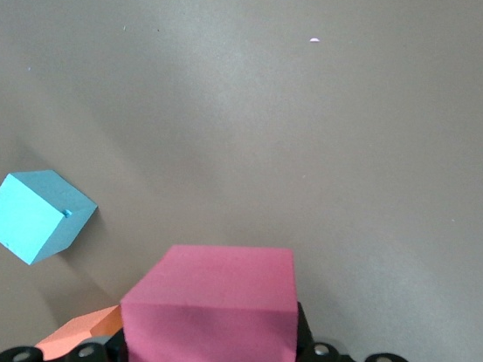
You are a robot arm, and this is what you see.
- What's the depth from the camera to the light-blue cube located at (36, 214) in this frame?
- 29.5 cm
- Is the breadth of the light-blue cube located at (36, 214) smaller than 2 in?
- no
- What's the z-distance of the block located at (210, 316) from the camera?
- 11.1 cm
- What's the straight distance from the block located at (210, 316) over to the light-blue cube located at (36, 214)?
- 25.3 cm
